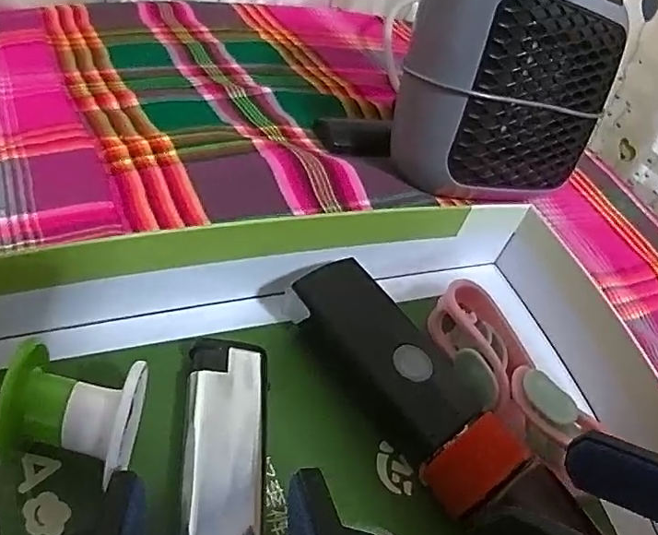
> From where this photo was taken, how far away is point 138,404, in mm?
126
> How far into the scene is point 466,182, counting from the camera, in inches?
10
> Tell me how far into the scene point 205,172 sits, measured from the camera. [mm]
236
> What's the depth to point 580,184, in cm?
36
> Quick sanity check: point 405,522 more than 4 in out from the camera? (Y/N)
Y
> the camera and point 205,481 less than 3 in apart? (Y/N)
N
